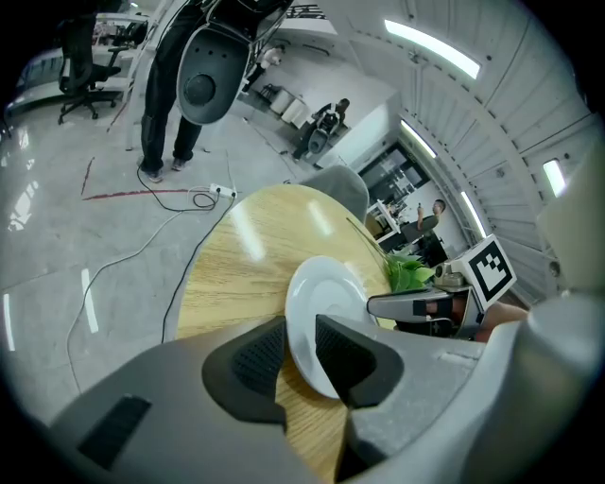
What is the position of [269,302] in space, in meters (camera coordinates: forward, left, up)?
(0.114, 0.026, -0.050)

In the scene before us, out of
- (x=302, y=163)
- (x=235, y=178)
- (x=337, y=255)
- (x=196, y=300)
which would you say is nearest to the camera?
(x=196, y=300)

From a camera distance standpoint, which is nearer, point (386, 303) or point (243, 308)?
point (243, 308)

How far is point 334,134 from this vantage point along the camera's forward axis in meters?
2.970

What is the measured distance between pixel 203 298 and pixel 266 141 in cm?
302.5

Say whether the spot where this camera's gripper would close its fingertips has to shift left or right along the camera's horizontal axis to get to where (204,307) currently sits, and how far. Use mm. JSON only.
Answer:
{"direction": "left", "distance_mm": 71}

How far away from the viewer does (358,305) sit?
0.633 feet

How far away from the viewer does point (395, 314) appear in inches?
6.09

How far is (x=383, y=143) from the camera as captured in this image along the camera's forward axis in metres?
3.885

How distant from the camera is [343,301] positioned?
7.04 inches

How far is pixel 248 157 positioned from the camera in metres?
1.615

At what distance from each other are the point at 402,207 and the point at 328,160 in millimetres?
2273

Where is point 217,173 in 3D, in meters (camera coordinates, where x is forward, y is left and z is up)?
(1.126, 0.759, 0.645)

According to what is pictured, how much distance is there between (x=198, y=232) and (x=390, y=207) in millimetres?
2760

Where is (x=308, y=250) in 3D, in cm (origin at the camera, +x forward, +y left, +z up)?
(18.6, -1.0, -0.8)

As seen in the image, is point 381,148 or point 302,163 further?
point 381,148

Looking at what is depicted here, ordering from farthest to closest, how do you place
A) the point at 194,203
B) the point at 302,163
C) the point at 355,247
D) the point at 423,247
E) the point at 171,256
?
the point at 423,247 → the point at 302,163 → the point at 194,203 → the point at 171,256 → the point at 355,247

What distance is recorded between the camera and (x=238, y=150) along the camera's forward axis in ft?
5.085

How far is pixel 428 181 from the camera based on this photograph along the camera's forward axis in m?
3.830

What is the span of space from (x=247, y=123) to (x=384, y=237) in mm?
3285

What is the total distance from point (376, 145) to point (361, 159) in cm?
70.3

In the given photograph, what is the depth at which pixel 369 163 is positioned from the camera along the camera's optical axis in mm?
4816

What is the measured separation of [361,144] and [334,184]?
4.222 m

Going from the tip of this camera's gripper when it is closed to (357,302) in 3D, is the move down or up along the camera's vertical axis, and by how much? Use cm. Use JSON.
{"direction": "down", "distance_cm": 3.4}

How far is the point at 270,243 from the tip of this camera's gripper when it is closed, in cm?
7.6

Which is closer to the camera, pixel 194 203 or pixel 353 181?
pixel 353 181

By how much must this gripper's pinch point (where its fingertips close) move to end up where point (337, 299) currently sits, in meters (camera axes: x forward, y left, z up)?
(0.063, -0.040, -0.018)
